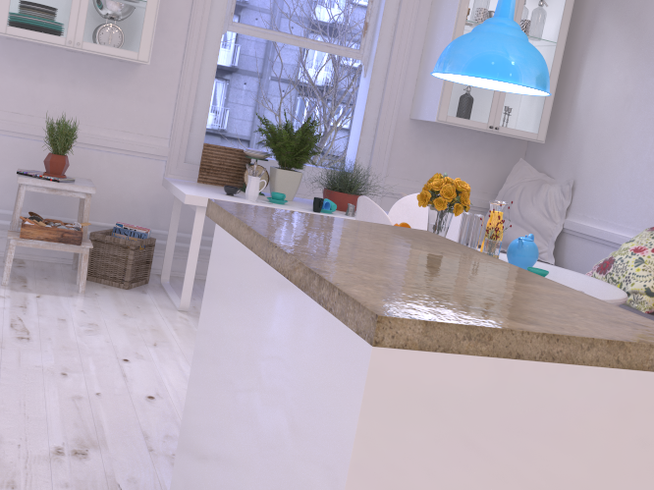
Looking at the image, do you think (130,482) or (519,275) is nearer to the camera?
(519,275)

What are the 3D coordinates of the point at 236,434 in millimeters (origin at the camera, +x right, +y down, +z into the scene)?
(-184, 383, 1782)

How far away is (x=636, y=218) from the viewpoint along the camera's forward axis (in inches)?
197

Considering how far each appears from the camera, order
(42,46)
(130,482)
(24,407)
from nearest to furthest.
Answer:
(130,482) → (24,407) → (42,46)

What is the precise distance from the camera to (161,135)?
17.4 ft

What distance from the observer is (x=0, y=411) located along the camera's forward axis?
282cm

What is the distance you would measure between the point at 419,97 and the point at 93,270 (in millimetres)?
2358

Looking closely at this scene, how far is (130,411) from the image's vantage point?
3025 millimetres

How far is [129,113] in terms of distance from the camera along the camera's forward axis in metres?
5.20

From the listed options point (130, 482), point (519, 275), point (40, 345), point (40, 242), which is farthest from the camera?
point (40, 242)

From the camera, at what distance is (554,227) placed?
5629 mm

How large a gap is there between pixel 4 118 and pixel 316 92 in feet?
9.94

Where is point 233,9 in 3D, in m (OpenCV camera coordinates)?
(-0.59, -1.48, 5.42)

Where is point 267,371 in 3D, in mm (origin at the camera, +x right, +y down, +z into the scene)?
(-111, 237, 1643)

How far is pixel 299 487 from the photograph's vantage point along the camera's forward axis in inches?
55.8

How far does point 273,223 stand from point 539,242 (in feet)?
12.9

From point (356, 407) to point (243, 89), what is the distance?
779 centimetres

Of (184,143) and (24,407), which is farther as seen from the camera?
(184,143)

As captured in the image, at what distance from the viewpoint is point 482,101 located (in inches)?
218

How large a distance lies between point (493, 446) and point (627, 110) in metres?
4.31

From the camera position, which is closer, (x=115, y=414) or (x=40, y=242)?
(x=115, y=414)

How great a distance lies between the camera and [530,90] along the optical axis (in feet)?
13.7

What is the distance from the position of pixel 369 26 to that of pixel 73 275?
2491 millimetres
